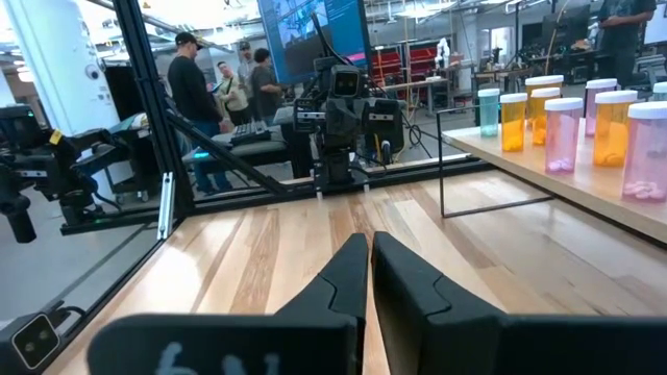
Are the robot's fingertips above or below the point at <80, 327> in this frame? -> above
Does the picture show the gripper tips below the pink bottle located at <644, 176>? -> yes
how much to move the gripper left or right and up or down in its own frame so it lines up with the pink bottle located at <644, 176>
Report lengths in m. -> 0.278 m to the right / 0.045 m down
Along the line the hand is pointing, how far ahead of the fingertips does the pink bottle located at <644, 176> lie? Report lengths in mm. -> 205 mm
